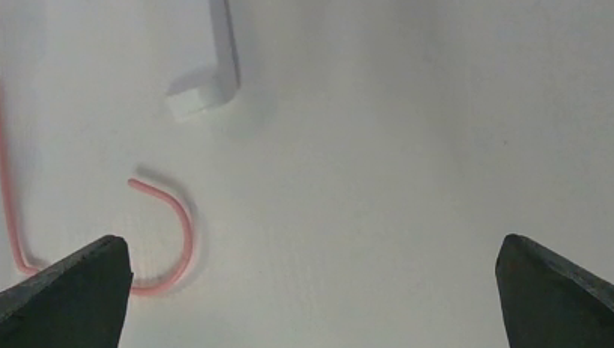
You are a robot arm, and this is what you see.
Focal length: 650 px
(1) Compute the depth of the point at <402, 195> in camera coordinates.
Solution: approximately 289 mm
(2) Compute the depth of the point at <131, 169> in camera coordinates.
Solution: approximately 343 mm
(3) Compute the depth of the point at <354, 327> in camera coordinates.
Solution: approximately 281 mm
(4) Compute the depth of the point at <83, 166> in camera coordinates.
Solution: approximately 354 mm
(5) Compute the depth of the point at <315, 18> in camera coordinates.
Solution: approximately 330 mm
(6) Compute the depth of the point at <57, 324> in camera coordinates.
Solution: approximately 108 mm
